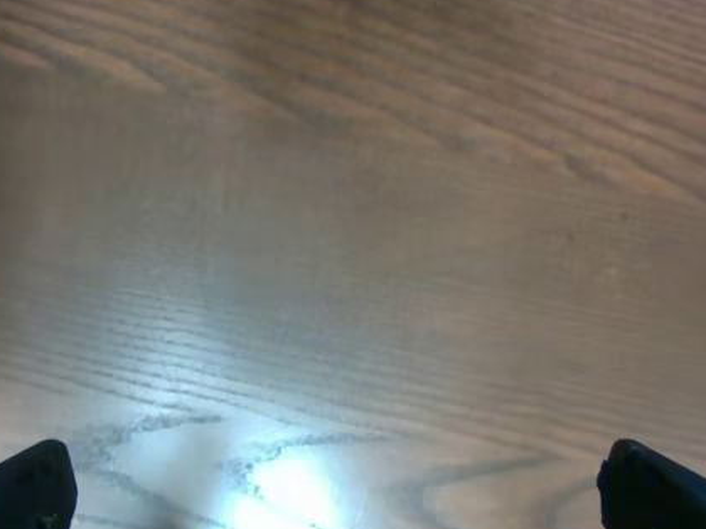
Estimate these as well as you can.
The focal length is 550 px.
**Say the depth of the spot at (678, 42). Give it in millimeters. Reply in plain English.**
Looking through the camera, the spot at (678, 42) is about 349 millimeters away.

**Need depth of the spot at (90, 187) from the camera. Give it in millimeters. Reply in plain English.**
Measured from the camera, the spot at (90, 187) is 303 millimeters away.

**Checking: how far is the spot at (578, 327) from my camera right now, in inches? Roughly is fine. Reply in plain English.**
In this image, the depth of the spot at (578, 327) is roughly 14 inches.

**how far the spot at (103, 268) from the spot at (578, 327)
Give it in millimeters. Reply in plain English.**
The distance separating the spot at (103, 268) and the spot at (578, 327) is roughly 297 millimeters.

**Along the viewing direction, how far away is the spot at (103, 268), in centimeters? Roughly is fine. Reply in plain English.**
Relative to the camera, the spot at (103, 268) sits at a depth of 31 centimeters.

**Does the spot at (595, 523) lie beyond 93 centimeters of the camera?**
No.

